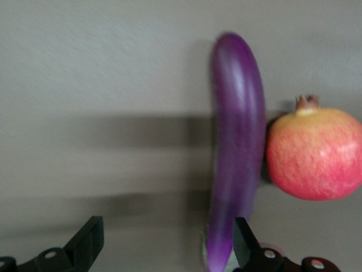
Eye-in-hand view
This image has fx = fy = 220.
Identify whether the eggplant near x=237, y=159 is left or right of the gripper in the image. right
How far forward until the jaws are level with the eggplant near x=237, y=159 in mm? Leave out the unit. 6
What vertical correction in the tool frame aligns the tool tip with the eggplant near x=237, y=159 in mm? up by 46
